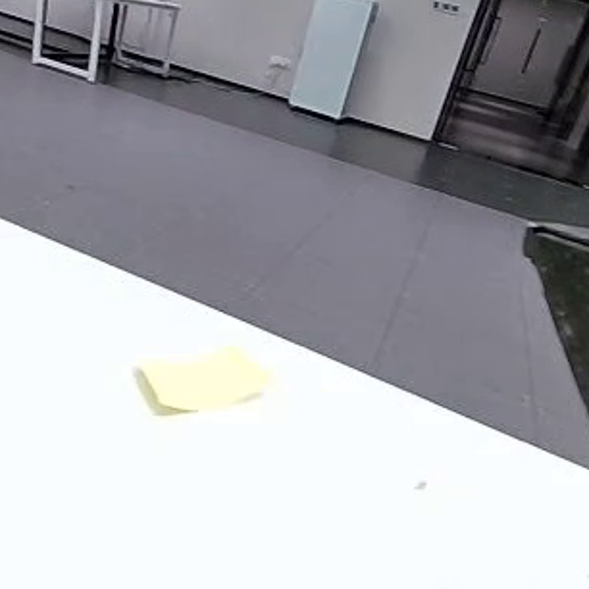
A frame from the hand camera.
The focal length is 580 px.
### Along its longest axis, how long is the yellow note, in inches? Reply in plain English.
Around 3.9 inches, longest side.

### Please tell me the depth of the yellow note as seen from the camera. I need it in inches. Reply in plain English.
16.4 inches or so.

